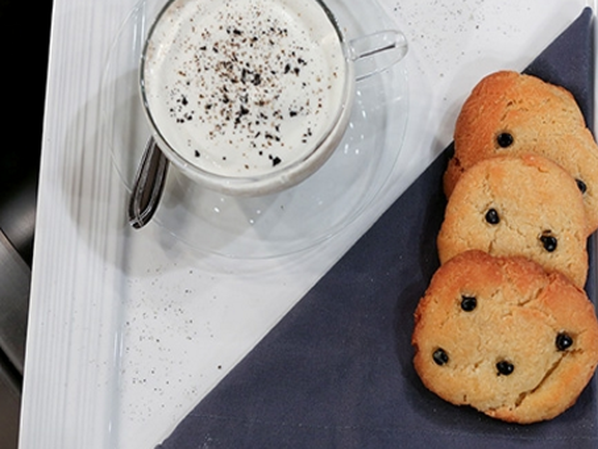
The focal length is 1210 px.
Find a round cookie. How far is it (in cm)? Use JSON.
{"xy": [505, 337], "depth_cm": 48.4}
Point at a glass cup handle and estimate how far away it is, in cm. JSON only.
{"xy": [377, 52], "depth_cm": 50.9}
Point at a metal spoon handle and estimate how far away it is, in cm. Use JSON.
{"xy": [148, 186], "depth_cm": 51.3}
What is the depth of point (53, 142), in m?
0.533
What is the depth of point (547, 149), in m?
0.503
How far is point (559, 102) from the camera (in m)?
0.509
